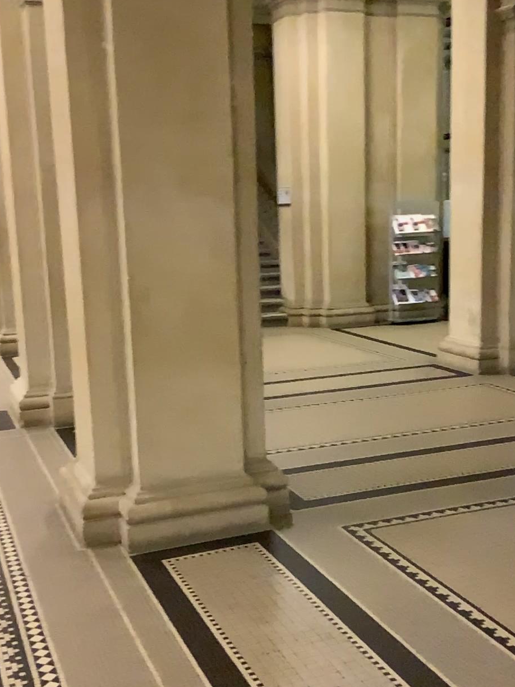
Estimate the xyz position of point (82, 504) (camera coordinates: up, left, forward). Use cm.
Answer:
(-81, 88, 451)

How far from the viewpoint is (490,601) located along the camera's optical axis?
353 centimetres

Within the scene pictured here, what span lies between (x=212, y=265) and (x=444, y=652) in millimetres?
2067

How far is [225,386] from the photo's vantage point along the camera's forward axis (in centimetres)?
439

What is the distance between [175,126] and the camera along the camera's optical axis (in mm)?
4155

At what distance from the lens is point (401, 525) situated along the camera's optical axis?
441 centimetres

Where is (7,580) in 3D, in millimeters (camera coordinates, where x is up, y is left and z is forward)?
(-1033, 1091, 3926)

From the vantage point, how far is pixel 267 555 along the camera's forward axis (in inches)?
163

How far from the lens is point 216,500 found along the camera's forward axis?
173 inches

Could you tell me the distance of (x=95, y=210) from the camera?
13.7 feet

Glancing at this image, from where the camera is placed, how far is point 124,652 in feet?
10.7

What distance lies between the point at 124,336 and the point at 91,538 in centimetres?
101

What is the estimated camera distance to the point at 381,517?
454cm

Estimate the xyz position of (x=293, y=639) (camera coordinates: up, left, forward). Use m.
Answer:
(-1.10, -0.13, 3.30)
